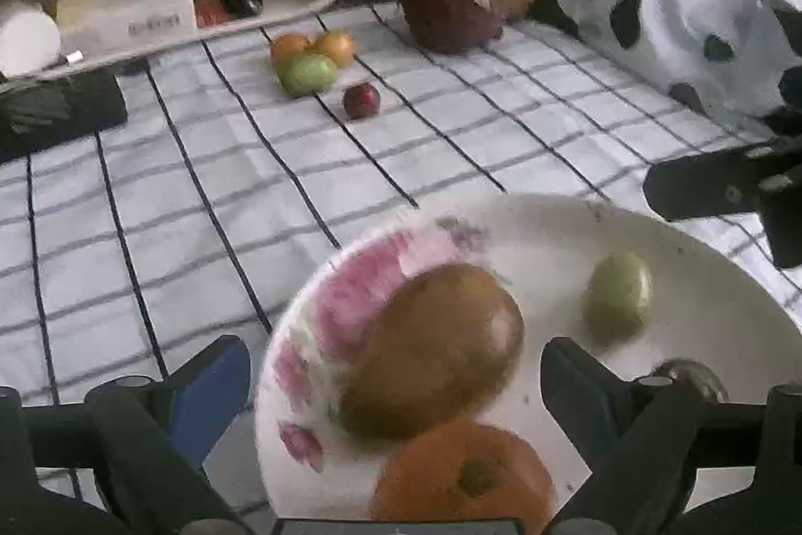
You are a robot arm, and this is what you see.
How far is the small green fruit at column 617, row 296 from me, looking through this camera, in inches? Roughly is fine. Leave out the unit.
9
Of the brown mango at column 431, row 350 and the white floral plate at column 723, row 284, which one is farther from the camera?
white floral plate
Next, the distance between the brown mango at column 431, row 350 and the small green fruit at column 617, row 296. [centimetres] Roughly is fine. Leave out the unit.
8
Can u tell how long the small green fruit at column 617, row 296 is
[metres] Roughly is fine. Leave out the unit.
0.04
